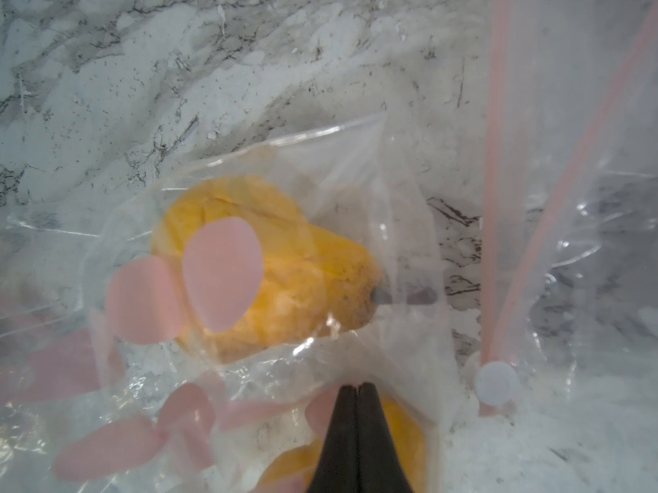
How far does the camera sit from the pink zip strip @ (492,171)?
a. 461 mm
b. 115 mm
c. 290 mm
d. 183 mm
b
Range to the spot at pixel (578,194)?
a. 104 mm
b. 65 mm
a
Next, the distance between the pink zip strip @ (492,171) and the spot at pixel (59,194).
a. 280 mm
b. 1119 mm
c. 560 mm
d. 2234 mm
a
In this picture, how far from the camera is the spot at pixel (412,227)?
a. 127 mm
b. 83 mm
a
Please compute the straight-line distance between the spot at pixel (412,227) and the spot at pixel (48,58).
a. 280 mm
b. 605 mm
a
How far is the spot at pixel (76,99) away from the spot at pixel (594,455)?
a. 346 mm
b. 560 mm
a
